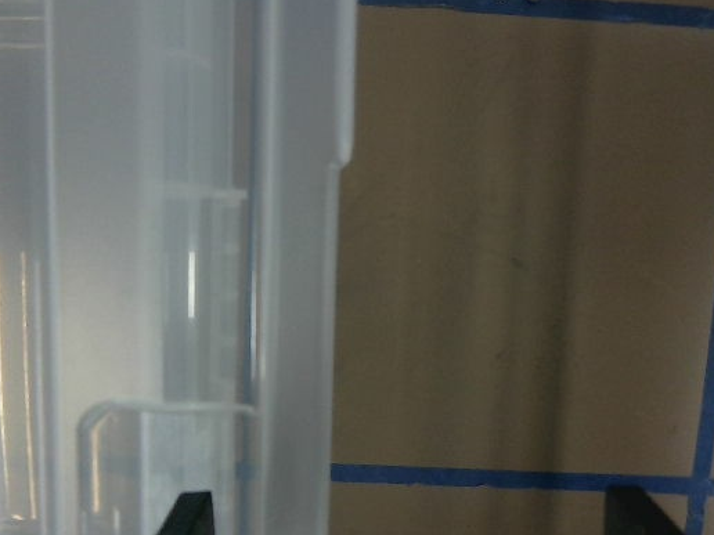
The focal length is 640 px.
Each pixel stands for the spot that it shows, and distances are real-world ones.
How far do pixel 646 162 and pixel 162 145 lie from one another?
24.7 cm

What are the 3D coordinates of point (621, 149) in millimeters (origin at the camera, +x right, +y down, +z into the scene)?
(131, -58, 318)

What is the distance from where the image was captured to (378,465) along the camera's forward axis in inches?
13.26

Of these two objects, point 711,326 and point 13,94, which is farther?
point 711,326

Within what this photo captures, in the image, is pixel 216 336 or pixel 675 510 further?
pixel 675 510

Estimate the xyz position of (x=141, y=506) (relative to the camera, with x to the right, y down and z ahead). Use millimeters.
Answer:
(-62, 69, 185)

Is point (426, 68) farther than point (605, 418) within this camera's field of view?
No

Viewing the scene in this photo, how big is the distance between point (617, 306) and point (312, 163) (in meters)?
0.183

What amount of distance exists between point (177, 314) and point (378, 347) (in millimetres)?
164

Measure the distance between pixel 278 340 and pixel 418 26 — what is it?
17.8 centimetres

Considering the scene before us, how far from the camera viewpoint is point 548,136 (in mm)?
316

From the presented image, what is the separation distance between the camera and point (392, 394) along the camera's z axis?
1.089ft

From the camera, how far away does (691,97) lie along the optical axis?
0.316 meters

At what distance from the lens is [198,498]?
0.139 meters

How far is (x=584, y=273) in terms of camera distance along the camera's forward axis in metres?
0.326

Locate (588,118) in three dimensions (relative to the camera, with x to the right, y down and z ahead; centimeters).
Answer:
(11.3, -7.3, 31.6)

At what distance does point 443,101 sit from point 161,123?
0.177m

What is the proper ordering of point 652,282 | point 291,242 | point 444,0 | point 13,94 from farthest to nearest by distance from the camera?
point 652,282 → point 444,0 → point 13,94 → point 291,242

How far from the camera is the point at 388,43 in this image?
0.308 m

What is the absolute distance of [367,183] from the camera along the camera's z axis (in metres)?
0.317

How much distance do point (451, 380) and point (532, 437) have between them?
0.174ft

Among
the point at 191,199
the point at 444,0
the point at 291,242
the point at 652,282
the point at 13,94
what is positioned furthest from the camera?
the point at 652,282

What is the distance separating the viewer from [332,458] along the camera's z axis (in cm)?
33.6
